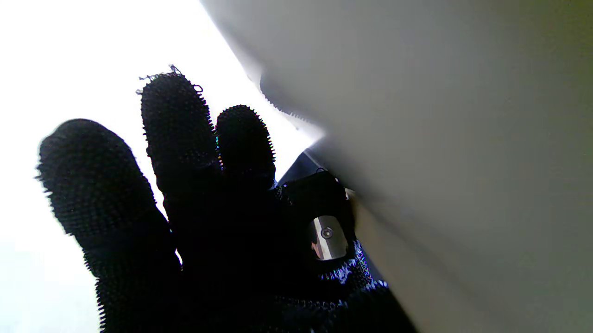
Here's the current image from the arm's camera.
Prompt: What's the depth of pixel column 200, row 160 in this frame? Give it in mm. Tell me briefly.
Response: About 89 millimetres.

Prompt: Of pixel column 78, row 214 and pixel column 344, row 282, which sits deeper in the scene? Answer in a sentence.
Response: Pixel column 344, row 282 is the more distant one.

Prompt: Quick one: depth of pixel column 84, row 238? Give it in mm. Tell me briefly.
Response: Roughly 71 millimetres.

Prompt: distance camera pixel column 101, row 203
Give it in mm. Tell me briefly.
Response: About 70 millimetres.

Prompt: Quick one: depth of pixel column 382, row 192? Give it in mm. Answer in a sentence.
Response: That's 68 millimetres.

Prompt: Distance, pixel column 84, row 238 to pixel column 78, row 214? Give it in mm. Tell me briefly.
Response: roughly 7 millimetres

Prompt: Camera-to-pixel column 368, row 118 range? Give it in mm. Answer in a sentence.
Response: Its depth is about 61 millimetres.

